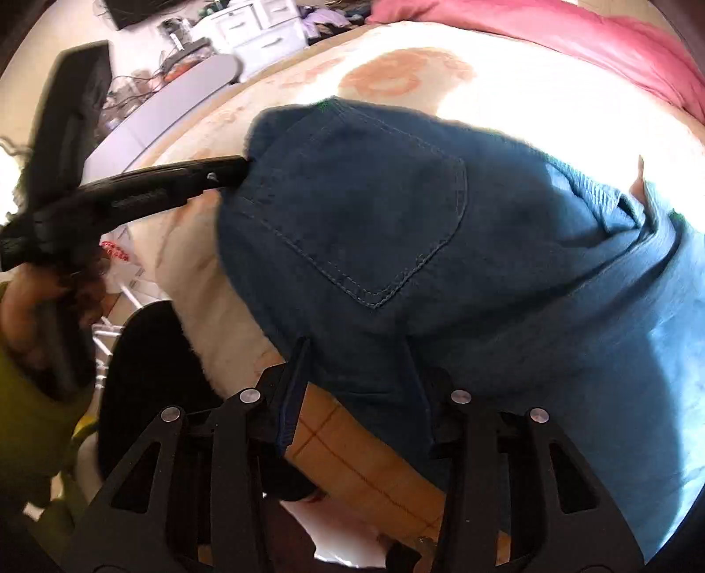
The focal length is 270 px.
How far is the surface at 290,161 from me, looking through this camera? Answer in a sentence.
The distance between the camera and the surface at 290,161 comes out to 0.15 m.
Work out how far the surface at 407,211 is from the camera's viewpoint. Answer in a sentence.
The camera depth at the surface at 407,211 is 0.13 m.
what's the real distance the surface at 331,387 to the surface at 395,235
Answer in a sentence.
The estimated distance from the surface at 395,235 to the surface at 331,387 is 0.08 m.
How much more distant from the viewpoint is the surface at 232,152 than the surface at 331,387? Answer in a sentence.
The depth of the surface at 232,152 exceeds that of the surface at 331,387 by 0.14 m.
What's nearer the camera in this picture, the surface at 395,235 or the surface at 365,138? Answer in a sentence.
Comparing the surface at 395,235 and the surface at 365,138, the smaller distance from the camera belongs to the surface at 395,235.
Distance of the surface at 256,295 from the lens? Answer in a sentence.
In camera coordinates, the surface at 256,295 has a depth of 0.14 m.
